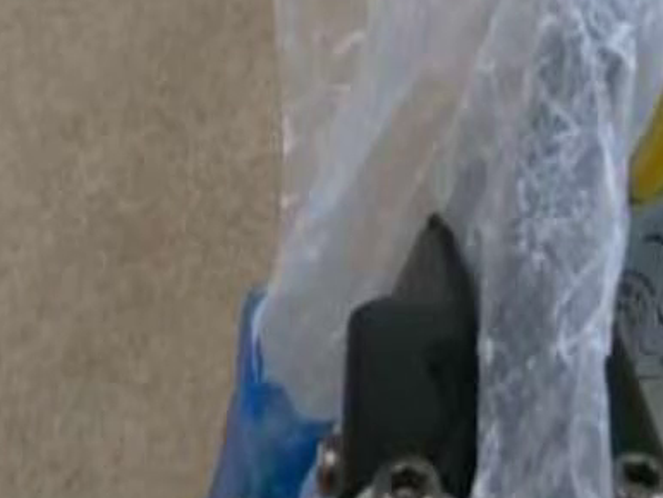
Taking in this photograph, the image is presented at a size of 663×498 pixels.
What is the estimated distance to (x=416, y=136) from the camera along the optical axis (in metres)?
0.12

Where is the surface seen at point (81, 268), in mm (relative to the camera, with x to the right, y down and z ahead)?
(-123, 8, 428)

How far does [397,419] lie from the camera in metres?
0.10

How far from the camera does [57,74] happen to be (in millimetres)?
465

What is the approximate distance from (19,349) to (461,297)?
34.3cm

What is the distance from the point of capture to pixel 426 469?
0.10 meters

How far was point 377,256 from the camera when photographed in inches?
5.34

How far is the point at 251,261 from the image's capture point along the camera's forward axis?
43.1 centimetres

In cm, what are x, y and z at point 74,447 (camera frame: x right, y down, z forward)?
(-11.8, 7.0, 39.8)

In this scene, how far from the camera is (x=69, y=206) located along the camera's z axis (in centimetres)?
43.9

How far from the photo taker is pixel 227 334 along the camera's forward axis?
0.42 m

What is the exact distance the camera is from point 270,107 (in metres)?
0.46

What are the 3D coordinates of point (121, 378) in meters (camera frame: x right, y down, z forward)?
(-0.100, 0.047, 0.409)
